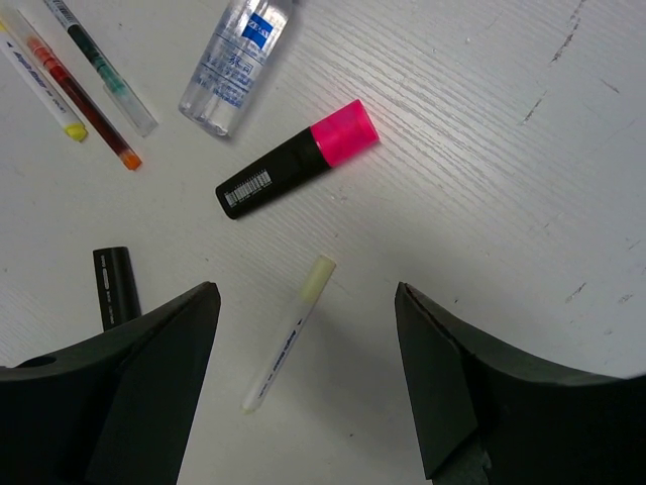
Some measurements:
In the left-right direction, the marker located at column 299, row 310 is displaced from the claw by one centimetre left.
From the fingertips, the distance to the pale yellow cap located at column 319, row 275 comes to ten centimetres.
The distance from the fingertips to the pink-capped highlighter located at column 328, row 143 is eleven centimetres.
